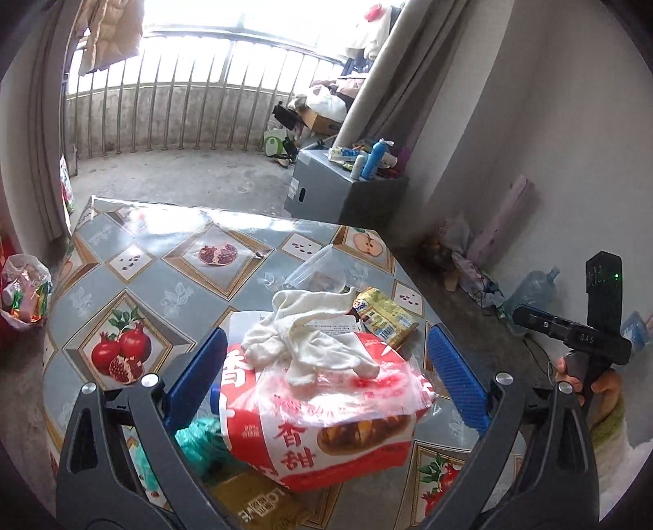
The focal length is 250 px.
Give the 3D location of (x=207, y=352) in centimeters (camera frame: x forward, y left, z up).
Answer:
(8.6, 4.8, -3.7)

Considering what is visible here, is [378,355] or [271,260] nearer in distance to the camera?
[378,355]

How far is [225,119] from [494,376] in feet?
7.552

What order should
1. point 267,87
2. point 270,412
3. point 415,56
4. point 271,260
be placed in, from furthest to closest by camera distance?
1. point 267,87
2. point 415,56
3. point 271,260
4. point 270,412

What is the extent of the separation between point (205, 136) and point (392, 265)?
2.056 meters

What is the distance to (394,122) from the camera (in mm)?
1337

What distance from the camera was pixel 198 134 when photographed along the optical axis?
5.690 feet

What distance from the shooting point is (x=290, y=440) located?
5.42 inches

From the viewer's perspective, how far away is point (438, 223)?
1.553m

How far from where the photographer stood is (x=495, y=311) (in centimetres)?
133.6

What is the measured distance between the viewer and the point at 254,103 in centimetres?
178.4

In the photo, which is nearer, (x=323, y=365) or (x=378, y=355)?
(x=323, y=365)

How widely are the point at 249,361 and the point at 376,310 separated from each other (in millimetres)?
211

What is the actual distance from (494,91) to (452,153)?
0.507m

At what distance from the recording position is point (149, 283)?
0.283m

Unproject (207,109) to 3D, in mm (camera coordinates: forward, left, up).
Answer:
(1623, 995, 1245)

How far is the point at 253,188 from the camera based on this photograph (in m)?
1.535
